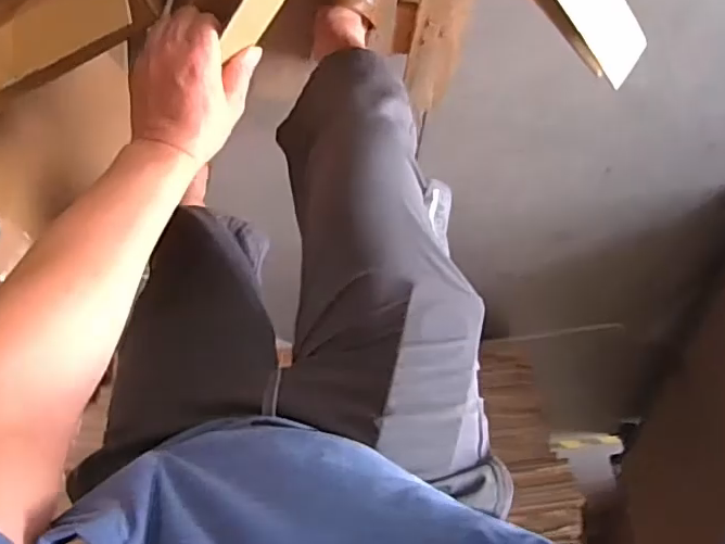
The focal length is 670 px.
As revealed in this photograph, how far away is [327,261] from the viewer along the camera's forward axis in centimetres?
57.3

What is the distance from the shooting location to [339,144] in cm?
59.0

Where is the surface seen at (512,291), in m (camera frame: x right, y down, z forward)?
(0.367, 0.055, 1.610)

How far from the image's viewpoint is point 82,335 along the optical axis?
1.266 ft

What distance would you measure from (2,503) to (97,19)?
36.8cm

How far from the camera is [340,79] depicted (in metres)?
0.65

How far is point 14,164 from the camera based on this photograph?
2.192 ft

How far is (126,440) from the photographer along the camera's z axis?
1.972 ft

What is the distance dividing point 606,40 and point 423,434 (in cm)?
36.8

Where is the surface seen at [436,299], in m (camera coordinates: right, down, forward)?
(0.061, 0.023, 0.552)

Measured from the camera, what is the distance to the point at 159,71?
0.47 metres

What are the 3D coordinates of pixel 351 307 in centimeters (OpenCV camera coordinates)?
(-0.9, 3.0, 56.0)

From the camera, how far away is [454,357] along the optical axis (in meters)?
0.55

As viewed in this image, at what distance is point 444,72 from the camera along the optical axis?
1078 millimetres
